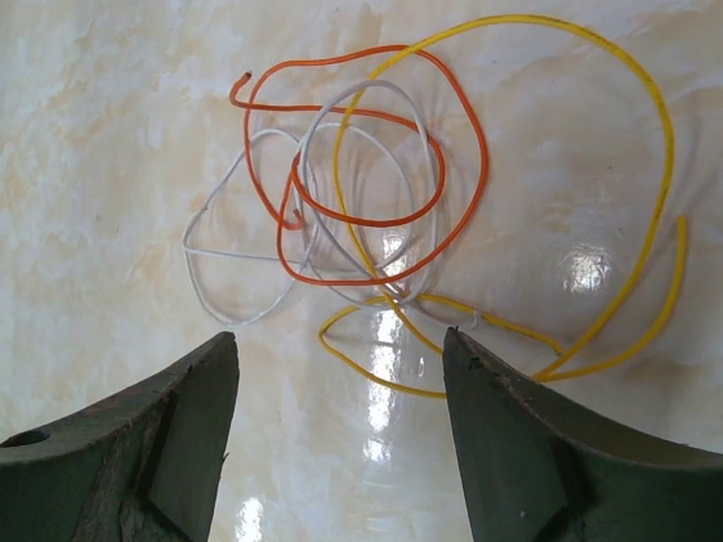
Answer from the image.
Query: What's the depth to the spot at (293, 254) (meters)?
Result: 0.207m
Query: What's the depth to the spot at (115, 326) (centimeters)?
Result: 28.7cm
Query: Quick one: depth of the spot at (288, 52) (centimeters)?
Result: 20.8cm
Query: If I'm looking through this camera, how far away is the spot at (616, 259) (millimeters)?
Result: 139mm
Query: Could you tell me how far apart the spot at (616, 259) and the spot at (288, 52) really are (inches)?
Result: 5.9in
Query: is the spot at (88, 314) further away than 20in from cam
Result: no
